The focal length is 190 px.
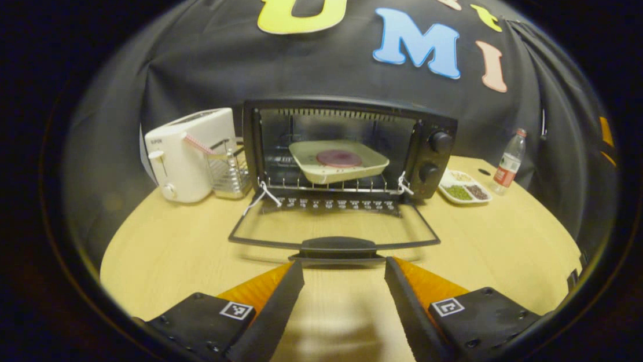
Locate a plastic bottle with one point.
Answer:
(507, 163)

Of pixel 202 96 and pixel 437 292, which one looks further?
pixel 202 96

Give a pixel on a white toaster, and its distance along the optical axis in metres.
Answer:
(185,154), 0.267 metres

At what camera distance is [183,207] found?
1.046 feet

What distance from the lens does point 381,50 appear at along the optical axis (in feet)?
1.429

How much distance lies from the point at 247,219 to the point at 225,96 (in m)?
0.491

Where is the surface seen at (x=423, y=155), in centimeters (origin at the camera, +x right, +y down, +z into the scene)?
(17.4, -5.0, 27.9)

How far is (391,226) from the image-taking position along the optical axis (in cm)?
28.9

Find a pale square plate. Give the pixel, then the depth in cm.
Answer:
[322, 176], 27.1 cm

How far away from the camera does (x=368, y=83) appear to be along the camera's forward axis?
499 mm

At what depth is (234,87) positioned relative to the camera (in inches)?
19.37

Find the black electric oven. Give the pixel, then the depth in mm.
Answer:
(431,142), 260 mm

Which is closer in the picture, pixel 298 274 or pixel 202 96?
pixel 298 274

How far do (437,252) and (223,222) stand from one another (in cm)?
36.5

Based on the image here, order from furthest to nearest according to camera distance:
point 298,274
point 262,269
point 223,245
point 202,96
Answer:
point 202,96 > point 223,245 > point 262,269 > point 298,274

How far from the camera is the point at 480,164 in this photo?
0.556 m

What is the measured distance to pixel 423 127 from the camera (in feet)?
0.832

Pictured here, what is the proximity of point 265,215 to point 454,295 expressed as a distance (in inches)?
11.89

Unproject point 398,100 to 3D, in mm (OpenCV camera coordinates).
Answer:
(249, -305, 522)

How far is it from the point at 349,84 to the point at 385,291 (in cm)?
59.6

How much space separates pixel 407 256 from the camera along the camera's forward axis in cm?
23.0

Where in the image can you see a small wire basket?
[228,172]
